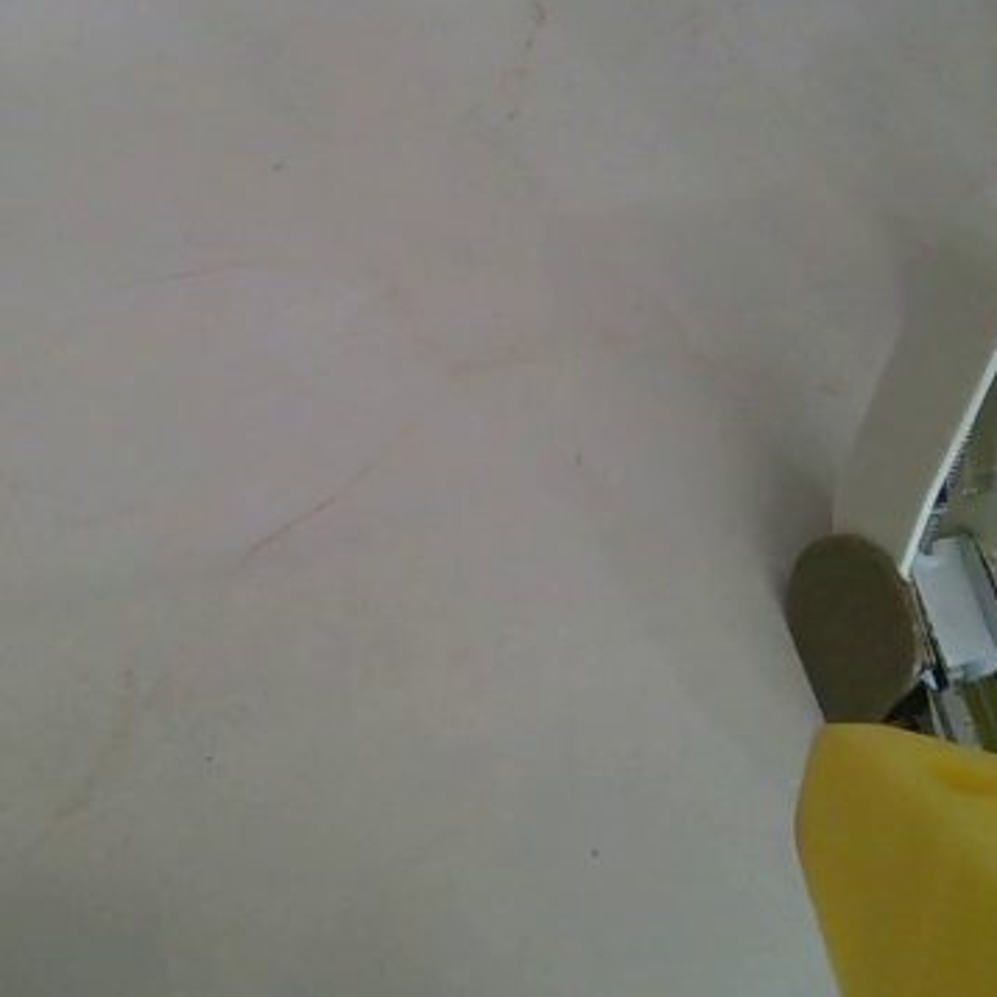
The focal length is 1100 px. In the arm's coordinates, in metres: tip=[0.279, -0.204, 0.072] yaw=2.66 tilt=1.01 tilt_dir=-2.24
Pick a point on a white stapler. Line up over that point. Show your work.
White stapler: pixel (987, 378)
Where the gripper would land: (254, 865)
Gap right in the picture ≈ 0.084 m
Gap up in the picture ≈ 0.054 m
Picture right, in the arm's axes = (cos(yaw), sin(yaw)) = (cos(2.66), sin(2.66)) = (-0.886, 0.463)
Picture up, in the arm's axes = (-sin(yaw), cos(yaw)) = (-0.463, -0.886)
Move = gap right × picture right + gap up × picture up = 0.084 × (-0.886, 0.463) + 0.054 × (-0.463, -0.886) = (-0.099, -0.009) m
Goal = tip + move = (0.279, -0.204) + (-0.099, -0.009) = (0.180, -0.213) m
Length of the move = √((-0.099)² + (-0.009)²) = 0.099 m
Lined up before moving (within 0.02 m)? 0.099 ≥ 0.02, so no
